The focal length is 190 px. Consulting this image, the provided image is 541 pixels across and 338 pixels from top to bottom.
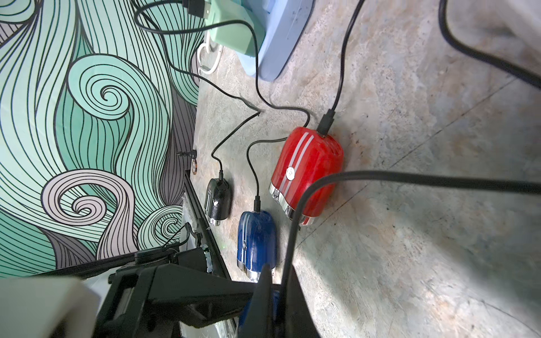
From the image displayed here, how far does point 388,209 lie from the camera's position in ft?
0.389

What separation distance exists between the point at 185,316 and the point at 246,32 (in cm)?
21.6

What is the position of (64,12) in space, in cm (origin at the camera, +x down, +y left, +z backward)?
(-27.2, 40.0, -35.9)

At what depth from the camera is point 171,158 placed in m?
0.563

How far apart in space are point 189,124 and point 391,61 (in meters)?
0.539

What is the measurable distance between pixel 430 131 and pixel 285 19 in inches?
5.78

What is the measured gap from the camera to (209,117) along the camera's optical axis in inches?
16.12

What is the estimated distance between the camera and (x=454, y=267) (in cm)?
9.4

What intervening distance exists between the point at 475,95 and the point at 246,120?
0.658ft

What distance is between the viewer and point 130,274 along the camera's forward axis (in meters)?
0.118

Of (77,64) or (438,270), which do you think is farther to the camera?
(77,64)

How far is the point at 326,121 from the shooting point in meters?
0.143

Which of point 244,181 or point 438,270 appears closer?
point 438,270

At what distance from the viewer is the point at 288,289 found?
0.248 feet

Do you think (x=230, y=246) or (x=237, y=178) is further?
(x=230, y=246)

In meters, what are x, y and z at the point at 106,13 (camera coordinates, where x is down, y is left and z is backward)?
(-0.292, 0.345, -0.386)

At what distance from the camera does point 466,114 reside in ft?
0.300

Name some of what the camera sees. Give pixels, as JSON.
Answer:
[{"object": "black cable", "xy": [409, 179]}]
